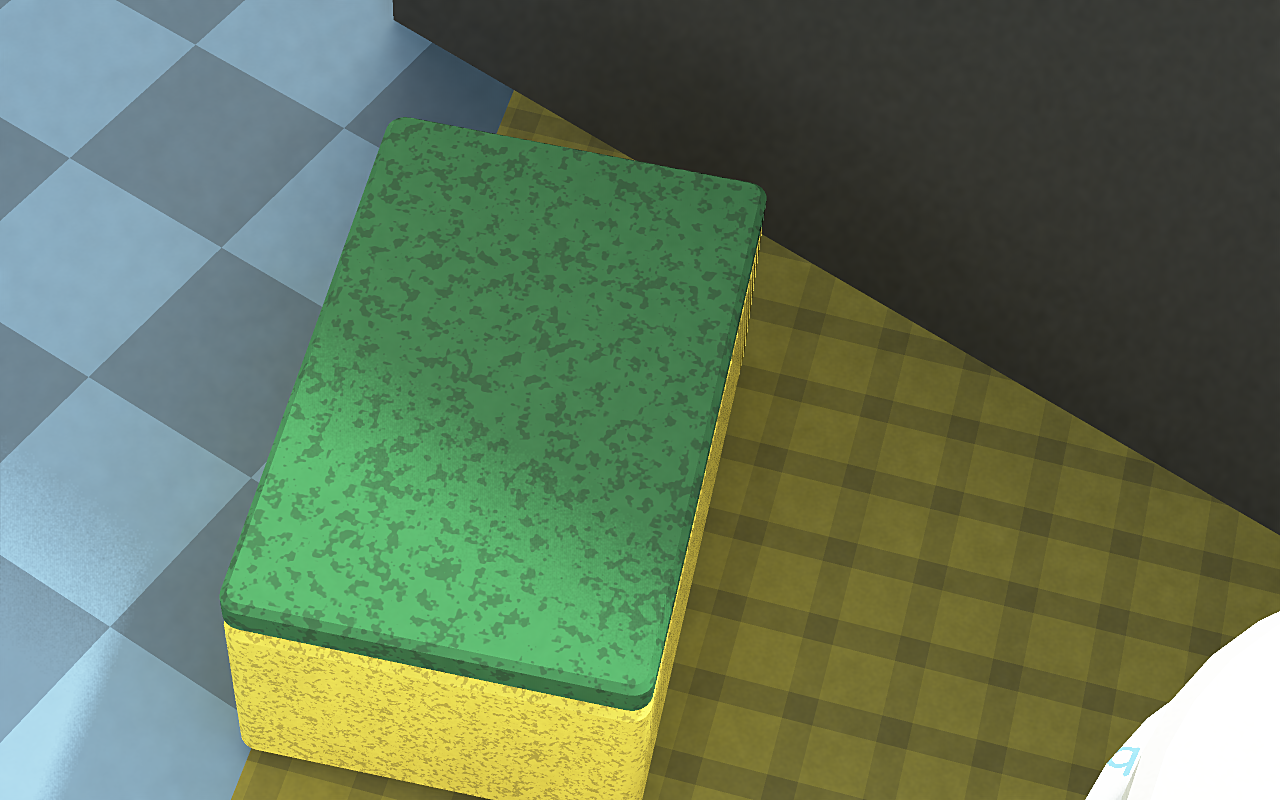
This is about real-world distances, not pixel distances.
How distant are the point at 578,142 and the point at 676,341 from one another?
84mm

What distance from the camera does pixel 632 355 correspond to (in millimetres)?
350

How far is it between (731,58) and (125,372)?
107mm

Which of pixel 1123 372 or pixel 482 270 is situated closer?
pixel 482 270

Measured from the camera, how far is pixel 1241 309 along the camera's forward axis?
0.36 m

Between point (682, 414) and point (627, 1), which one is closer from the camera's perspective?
point (682, 414)

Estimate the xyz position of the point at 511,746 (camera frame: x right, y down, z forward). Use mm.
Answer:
(-17, 47, 337)

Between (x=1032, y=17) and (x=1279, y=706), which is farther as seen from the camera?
(x=1032, y=17)

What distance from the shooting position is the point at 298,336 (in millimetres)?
399

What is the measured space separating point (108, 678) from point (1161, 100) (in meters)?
0.17

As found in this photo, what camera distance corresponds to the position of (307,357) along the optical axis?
34.7cm

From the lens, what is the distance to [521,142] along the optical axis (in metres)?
0.37

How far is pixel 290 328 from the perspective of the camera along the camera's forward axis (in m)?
0.40

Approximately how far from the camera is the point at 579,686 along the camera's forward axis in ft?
1.05

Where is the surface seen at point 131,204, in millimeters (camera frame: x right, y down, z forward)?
(-84, -32, 413)

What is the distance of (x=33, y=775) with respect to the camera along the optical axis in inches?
13.84

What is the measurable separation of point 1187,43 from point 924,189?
6.2 cm

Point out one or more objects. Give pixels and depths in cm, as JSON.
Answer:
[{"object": "sponge", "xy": [495, 469], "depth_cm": 33.7}]
